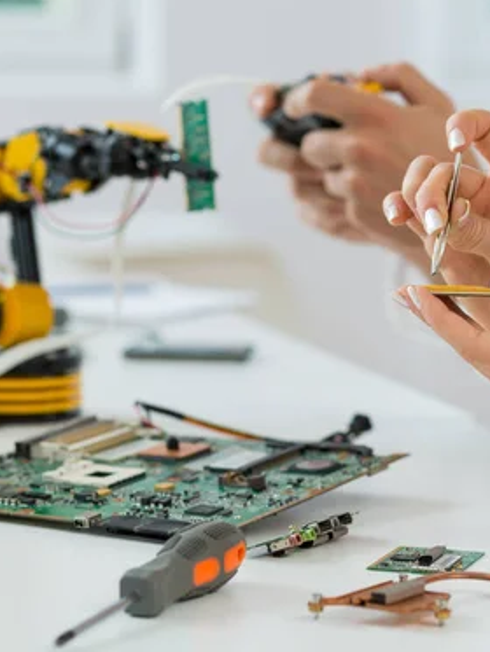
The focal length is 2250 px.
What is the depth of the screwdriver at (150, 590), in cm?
122.3
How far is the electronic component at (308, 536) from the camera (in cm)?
133.0
